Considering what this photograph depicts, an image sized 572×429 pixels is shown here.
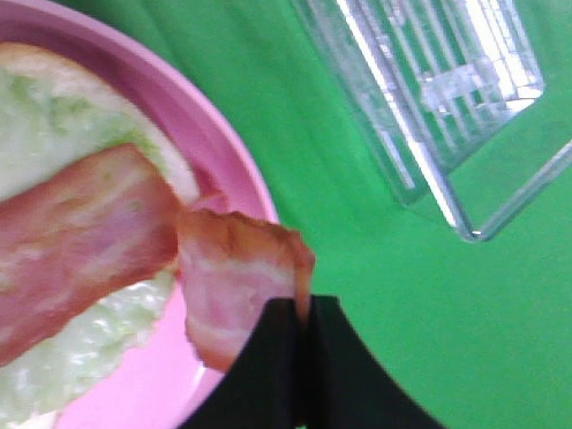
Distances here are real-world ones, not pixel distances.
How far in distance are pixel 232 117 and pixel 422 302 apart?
0.465 feet

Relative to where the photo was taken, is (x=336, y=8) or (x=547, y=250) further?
(x=547, y=250)

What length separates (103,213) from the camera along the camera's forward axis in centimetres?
18.7

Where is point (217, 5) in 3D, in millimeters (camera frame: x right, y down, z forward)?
(-28, -85, 230)

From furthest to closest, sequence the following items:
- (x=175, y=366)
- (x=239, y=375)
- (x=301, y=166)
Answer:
(x=301, y=166)
(x=175, y=366)
(x=239, y=375)

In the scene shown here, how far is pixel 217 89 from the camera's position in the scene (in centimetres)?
23.4

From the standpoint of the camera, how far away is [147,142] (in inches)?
7.65

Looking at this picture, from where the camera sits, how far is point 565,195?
341mm

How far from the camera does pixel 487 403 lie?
329mm

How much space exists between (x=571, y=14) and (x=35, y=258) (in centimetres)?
30.8

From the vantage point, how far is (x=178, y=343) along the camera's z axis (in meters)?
0.233

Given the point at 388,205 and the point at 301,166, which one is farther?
the point at 388,205

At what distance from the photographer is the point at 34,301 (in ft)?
0.605

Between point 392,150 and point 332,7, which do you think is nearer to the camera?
point 332,7

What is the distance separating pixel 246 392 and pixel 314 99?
19.0 cm

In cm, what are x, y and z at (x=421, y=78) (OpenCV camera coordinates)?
(6.7, -6.7, 28.0)

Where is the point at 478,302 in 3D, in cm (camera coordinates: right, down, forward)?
(10.7, 4.9, 31.7)

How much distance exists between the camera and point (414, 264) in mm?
294

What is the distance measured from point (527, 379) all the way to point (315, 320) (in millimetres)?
286

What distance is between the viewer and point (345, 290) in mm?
276

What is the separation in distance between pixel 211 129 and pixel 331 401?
0.142m

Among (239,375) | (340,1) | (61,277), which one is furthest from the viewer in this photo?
(340,1)
